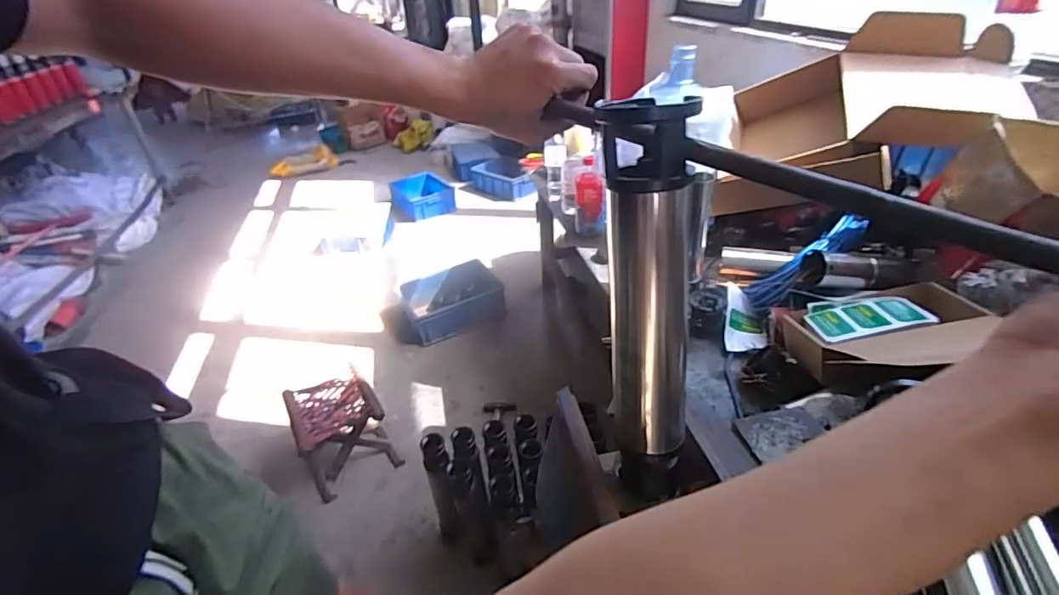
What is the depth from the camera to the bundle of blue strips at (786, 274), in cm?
107.7
